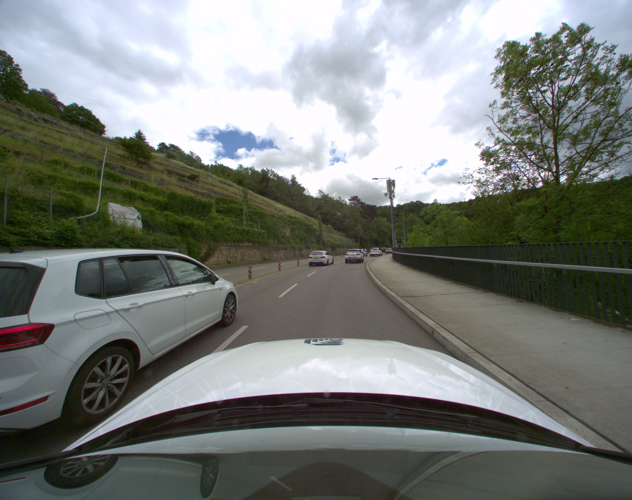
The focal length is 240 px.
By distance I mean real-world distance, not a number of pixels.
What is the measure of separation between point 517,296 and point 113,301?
7.56m

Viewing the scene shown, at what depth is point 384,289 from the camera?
813 centimetres

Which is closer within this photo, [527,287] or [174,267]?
[174,267]

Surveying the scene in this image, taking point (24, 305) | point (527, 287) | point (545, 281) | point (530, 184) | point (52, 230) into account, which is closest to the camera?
point (24, 305)

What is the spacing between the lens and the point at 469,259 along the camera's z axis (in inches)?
288

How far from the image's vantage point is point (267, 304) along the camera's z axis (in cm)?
667

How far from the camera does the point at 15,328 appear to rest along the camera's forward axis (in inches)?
63.6

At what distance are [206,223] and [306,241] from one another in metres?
24.3

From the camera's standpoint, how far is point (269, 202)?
54.8 meters

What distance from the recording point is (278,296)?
25.2 ft

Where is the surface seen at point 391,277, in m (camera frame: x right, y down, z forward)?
(3.31, 1.31, 11.02)

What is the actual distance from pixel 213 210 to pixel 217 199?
3967 mm

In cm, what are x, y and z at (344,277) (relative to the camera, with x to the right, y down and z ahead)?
(132, 156, 1297)

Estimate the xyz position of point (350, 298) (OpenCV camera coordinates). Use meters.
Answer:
(0.92, 1.54, 7.31)

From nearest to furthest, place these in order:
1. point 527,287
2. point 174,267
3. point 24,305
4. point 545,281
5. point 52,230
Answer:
point 24,305
point 174,267
point 545,281
point 527,287
point 52,230

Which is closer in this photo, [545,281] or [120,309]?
[120,309]

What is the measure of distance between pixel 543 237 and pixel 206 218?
25232 mm

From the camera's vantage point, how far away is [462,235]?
33.8 ft

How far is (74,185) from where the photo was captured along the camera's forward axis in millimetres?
15571

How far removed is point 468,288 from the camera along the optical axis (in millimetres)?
7133

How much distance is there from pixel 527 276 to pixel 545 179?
4.03 meters

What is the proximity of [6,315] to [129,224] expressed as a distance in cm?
1601

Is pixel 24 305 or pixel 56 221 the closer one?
pixel 24 305
